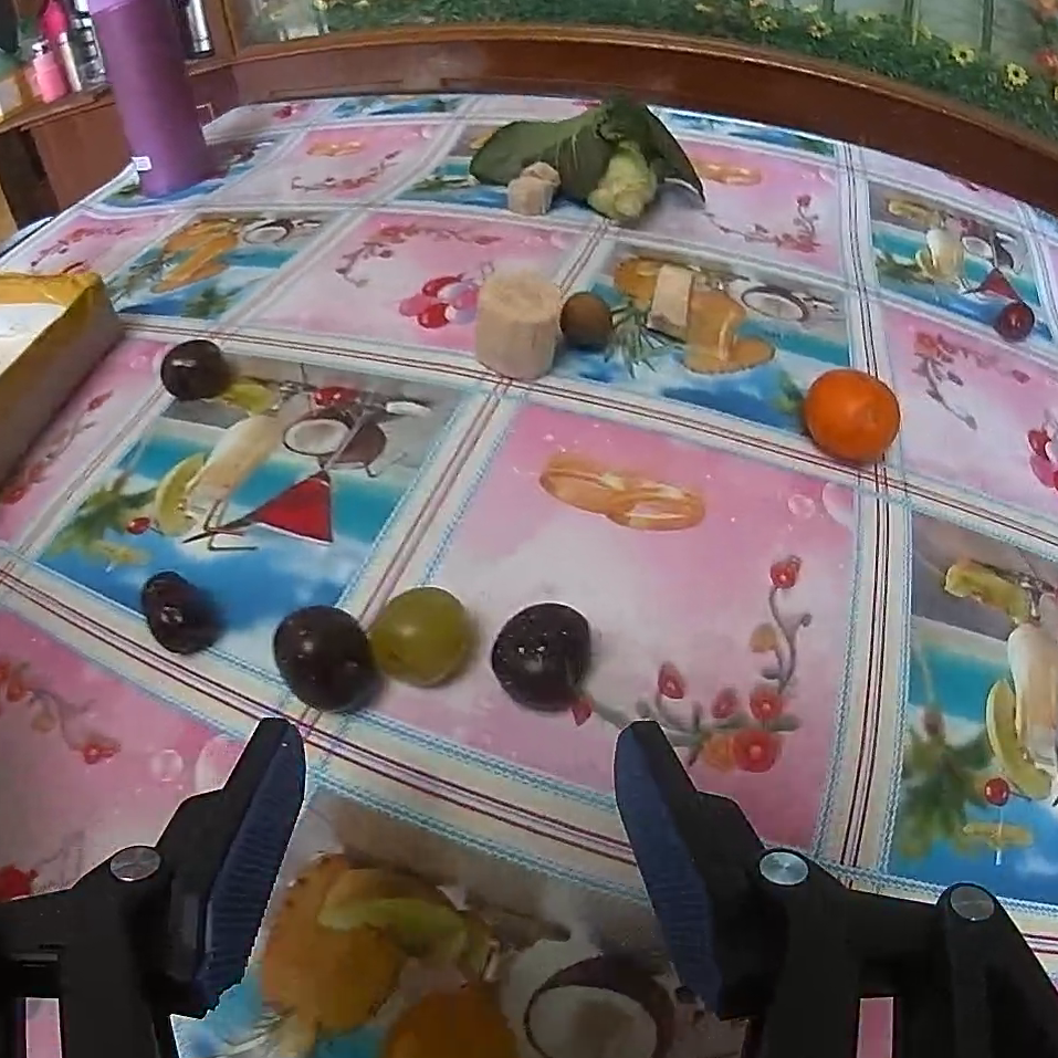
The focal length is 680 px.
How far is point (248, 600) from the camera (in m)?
0.20
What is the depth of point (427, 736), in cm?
16.8
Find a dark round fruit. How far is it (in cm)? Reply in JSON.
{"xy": [540, 659], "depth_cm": 15.8}
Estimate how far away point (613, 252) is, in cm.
31.2
